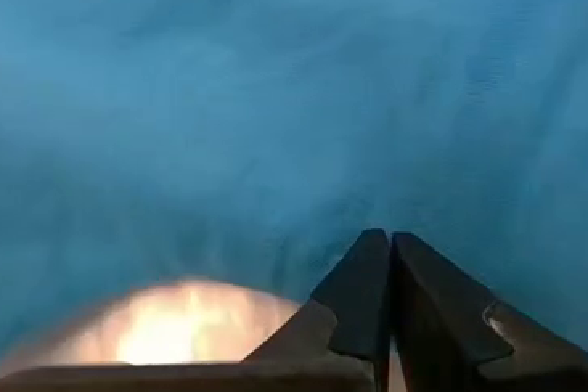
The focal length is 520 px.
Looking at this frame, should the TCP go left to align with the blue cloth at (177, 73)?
yes

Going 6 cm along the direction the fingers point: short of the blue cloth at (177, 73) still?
no

